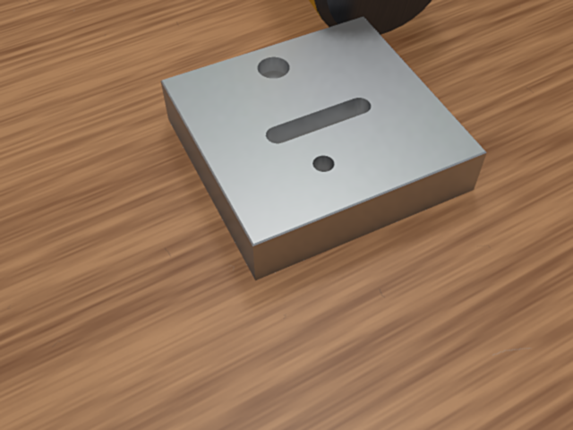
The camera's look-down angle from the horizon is 53°.
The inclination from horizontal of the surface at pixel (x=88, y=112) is 0°.
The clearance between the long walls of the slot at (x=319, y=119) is 0.9 centimeters.
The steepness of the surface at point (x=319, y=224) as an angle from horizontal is 89°.
